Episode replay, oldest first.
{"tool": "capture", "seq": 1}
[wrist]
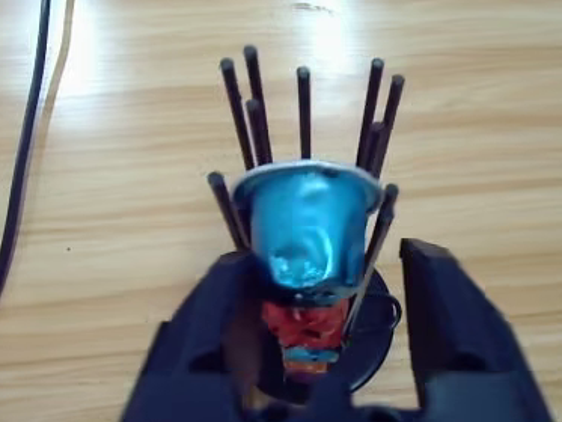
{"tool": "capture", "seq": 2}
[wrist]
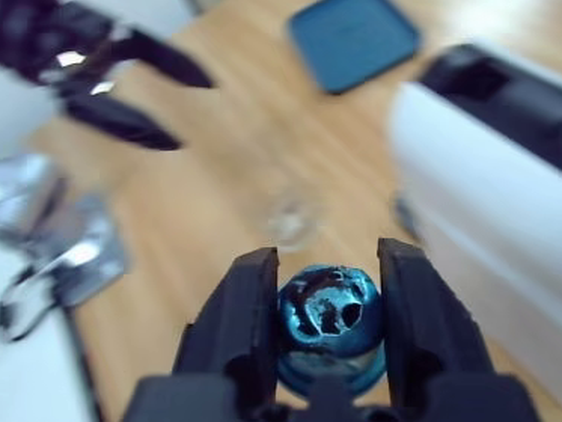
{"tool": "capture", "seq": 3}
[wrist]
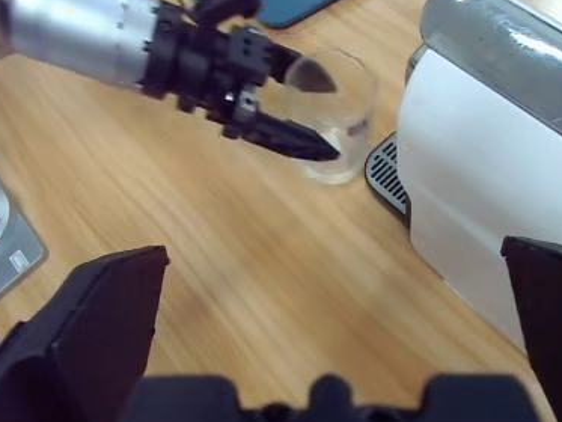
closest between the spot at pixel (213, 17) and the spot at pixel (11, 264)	The spot at pixel (213, 17).
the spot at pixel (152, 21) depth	31.6 cm.
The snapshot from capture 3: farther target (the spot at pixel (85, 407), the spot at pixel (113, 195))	The spot at pixel (113, 195).
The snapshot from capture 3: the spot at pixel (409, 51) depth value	52.8 cm.
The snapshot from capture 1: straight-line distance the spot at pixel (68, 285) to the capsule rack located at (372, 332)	20.5 cm.
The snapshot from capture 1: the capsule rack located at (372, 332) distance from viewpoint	27.6 cm.
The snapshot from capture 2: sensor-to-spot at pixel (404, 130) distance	30.9 cm.
